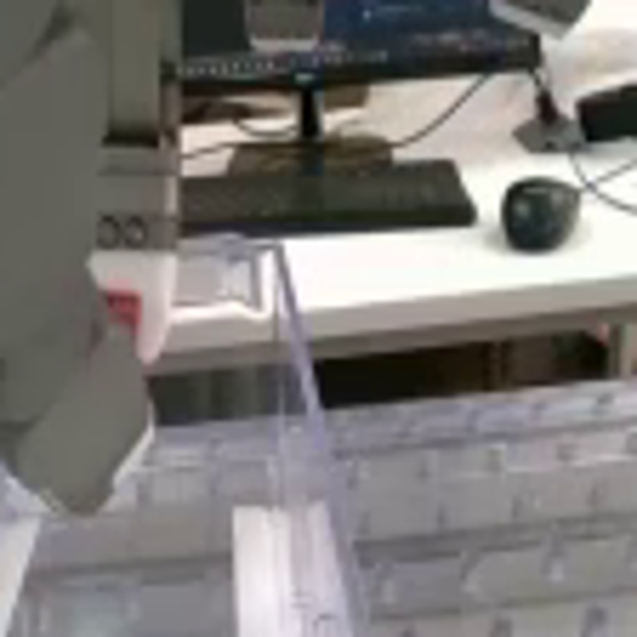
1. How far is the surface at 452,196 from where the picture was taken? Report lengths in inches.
I'd say 30.6 in.
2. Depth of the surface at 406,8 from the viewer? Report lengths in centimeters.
About 91.6 cm.
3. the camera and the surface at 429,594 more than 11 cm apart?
Yes
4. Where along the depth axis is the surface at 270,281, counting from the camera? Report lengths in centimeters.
It's roughly 25.9 cm from the lens.
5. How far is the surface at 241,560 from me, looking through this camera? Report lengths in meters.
The surface at 241,560 sits about 0.228 m away.
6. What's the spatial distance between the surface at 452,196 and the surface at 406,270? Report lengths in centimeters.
They're about 14.4 cm apart.
